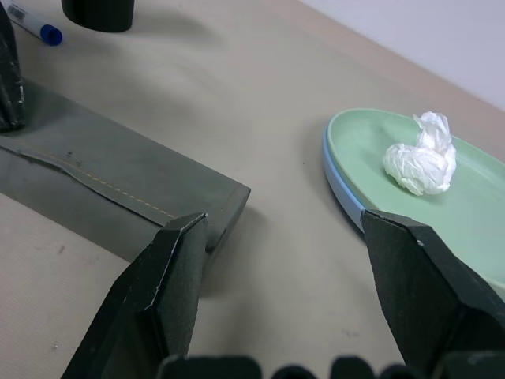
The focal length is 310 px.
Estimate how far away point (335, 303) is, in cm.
14.8
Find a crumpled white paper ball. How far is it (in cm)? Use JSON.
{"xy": [422, 157], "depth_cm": 20.4}
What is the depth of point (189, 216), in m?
0.099
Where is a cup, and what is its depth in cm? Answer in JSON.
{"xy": [98, 12], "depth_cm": 24.9}
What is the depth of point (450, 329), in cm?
6.1
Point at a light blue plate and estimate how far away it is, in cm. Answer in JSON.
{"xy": [339, 178], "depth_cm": 18.0}
